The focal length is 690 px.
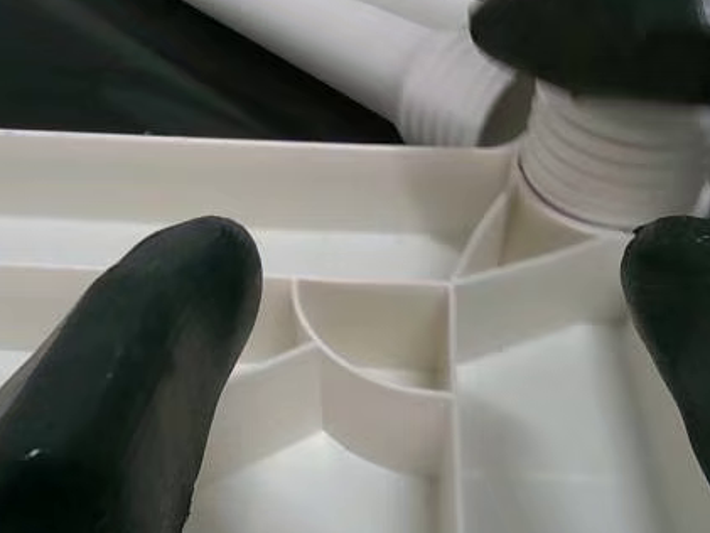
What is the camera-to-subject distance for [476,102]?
20.8 cm

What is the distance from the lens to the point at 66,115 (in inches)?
10.46

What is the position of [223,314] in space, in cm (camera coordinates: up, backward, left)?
(-0.6, -8.9, 1.7)

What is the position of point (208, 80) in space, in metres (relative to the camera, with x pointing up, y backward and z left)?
(0.078, -0.284, 0.061)

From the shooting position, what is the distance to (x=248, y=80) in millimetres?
282

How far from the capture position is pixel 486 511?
15.2 cm

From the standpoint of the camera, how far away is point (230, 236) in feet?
0.32

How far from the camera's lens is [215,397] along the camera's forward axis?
91 mm

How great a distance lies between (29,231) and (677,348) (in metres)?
0.20

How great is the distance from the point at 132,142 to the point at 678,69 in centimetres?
15.5

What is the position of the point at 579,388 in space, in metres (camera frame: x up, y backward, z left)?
(-0.031, -0.175, -0.057)

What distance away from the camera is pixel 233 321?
9.4 cm

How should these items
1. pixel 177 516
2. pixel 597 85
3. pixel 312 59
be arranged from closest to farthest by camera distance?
pixel 177 516 < pixel 597 85 < pixel 312 59

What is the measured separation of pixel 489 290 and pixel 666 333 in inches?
3.40

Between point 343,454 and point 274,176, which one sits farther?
point 274,176

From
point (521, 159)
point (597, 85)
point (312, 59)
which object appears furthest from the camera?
point (312, 59)

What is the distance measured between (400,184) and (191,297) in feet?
0.46

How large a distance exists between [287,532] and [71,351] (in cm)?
10.6

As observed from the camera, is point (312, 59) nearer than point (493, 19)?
No

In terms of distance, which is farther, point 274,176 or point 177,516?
point 274,176

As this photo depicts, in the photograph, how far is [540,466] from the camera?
6.31 inches

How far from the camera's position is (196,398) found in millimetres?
79
